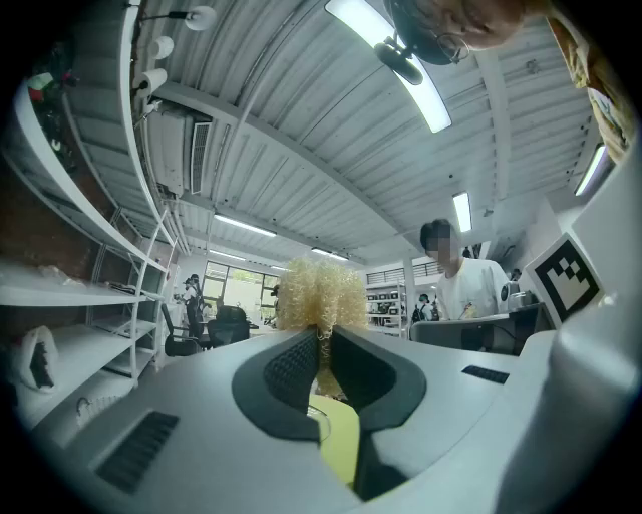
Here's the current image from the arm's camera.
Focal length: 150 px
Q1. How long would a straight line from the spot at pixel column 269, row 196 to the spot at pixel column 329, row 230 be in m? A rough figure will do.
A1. around 1.5 metres

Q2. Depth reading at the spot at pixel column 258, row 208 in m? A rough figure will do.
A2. around 2.8 metres

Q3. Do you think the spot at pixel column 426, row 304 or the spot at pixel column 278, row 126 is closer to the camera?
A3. the spot at pixel column 278, row 126

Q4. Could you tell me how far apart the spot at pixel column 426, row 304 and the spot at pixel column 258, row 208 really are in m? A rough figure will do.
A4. around 4.1 metres

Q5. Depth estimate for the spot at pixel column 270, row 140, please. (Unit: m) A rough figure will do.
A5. around 1.3 metres

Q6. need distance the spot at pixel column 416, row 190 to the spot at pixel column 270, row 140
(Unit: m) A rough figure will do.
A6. around 2.2 metres

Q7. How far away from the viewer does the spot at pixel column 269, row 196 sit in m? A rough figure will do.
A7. around 2.5 metres

